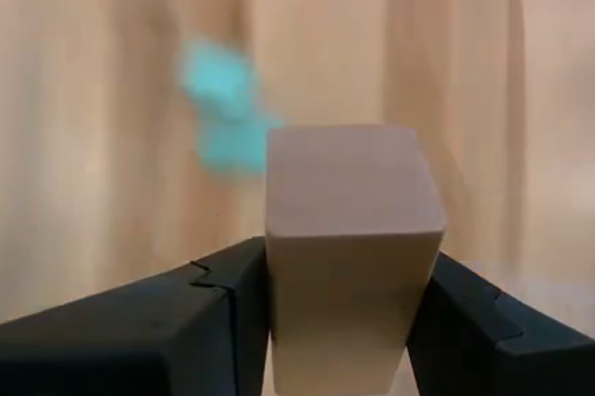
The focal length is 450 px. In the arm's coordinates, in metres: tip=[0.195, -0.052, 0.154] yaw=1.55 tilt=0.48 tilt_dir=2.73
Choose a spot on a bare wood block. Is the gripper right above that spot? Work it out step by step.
Bare wood block: pixel (352, 240)
Going straight down, the gripper lands at: (330, 260)
Error right in the picture ≈ -0.006 m (measured parallel to the ground, though from here the point appears right of the landing spot)
Error up in the picture ≈ 0.006 m
Picture right, in the arm's axes = (cos(yaw), sin(yaw)) = (cos(1.55), sin(1.55)) = (0.021, 1.000)
Picture up, in the arm's axes = (-sin(yaw), cos(yaw)) = (-1.000, 0.021)
Move = error right * picture right + error up * picture up = -0.006 * (0.021, 1.000) + 0.006 * (-1.000, 0.021) = (-0.006, -0.006) m
Target = tip + move = (0.195, -0.052) + (-0.006, -0.006) = (0.189, -0.058) m
Length of the move = sqrt((-0.006)^2 + (-0.006)^2) = 0.008 m
Lined up (within 0.02 m)? 0.008 < 0.02, so yes
